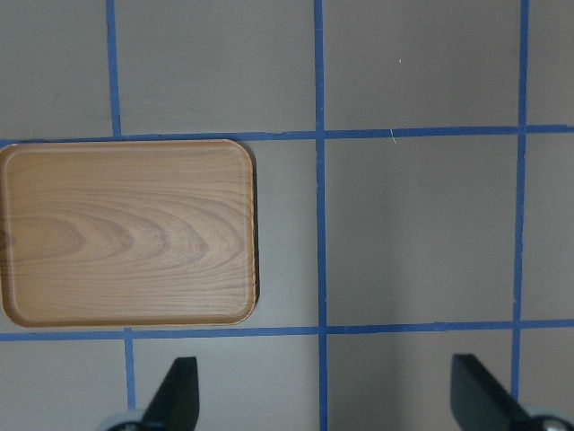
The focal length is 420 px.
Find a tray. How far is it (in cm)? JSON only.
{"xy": [126, 233], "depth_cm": 50.7}
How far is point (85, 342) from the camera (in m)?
0.519
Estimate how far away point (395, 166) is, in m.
0.502
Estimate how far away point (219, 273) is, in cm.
51.1
